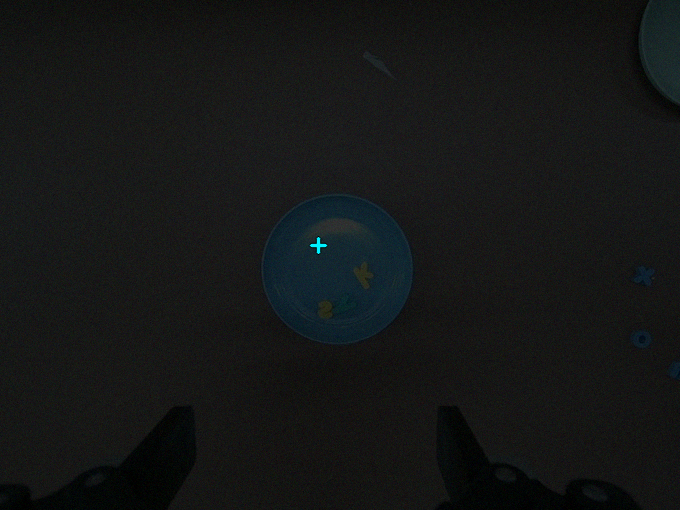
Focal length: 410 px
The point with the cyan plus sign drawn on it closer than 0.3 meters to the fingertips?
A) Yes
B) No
B)
